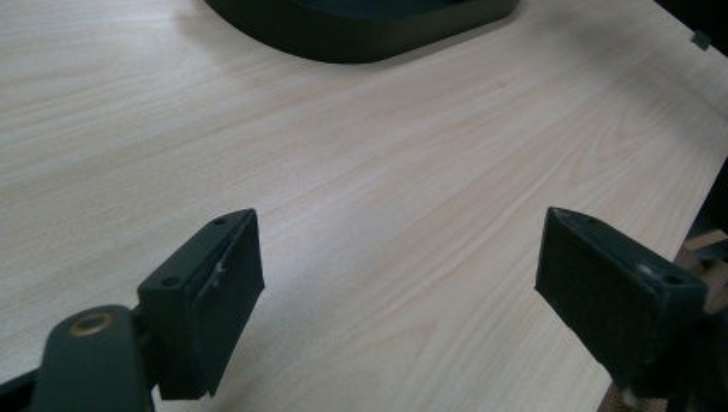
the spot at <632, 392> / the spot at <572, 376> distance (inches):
4.1
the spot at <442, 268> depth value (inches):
6.4
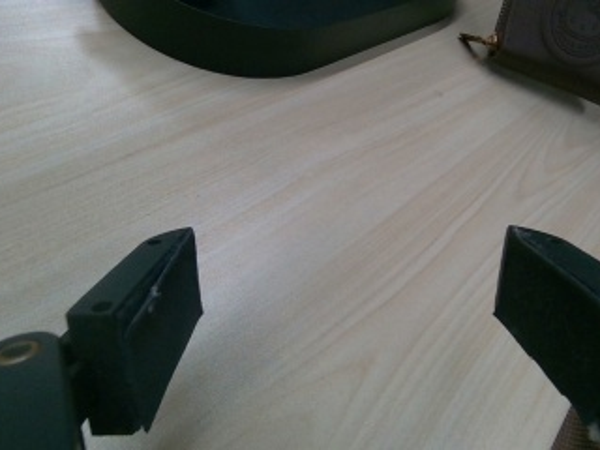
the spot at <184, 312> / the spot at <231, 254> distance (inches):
2.6
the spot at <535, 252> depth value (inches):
3.2
